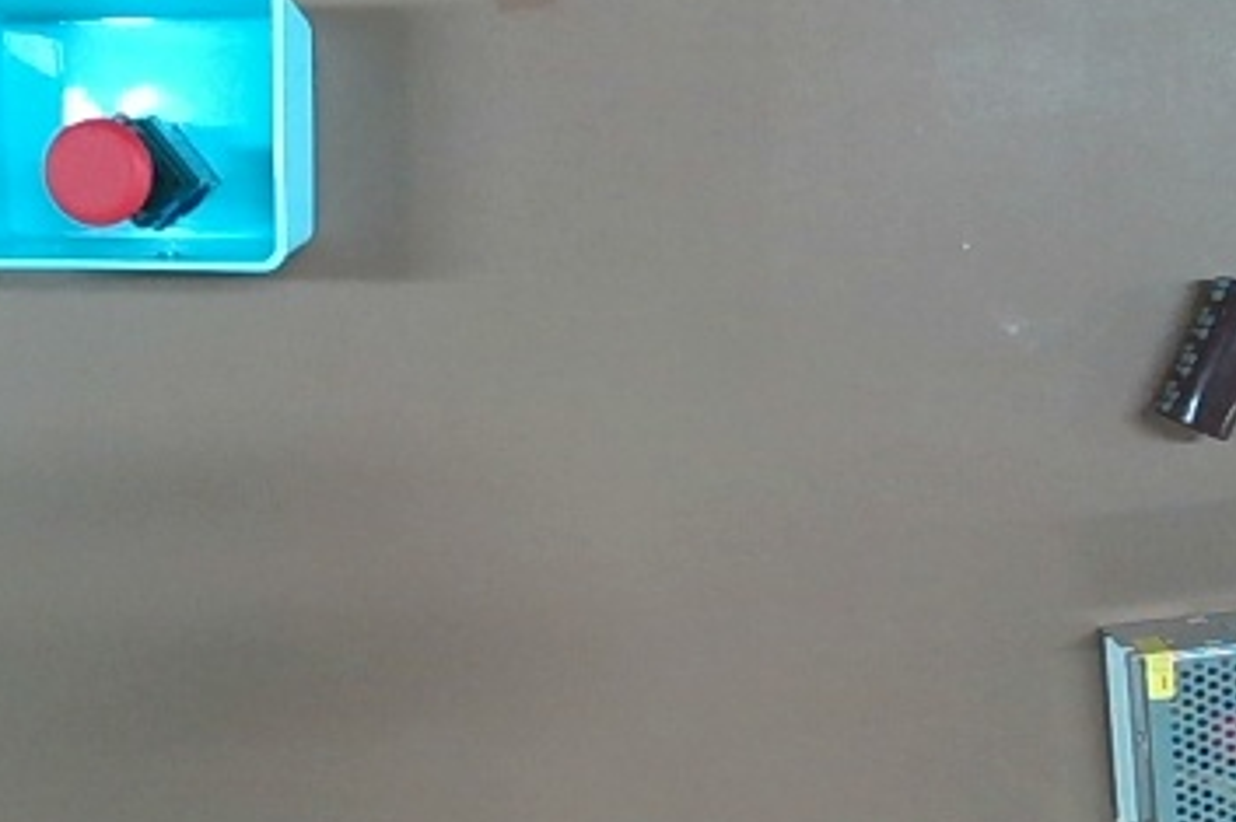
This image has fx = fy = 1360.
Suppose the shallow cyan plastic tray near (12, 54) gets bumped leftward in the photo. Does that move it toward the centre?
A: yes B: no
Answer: B
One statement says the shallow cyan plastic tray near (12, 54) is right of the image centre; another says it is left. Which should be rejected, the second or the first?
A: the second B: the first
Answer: B
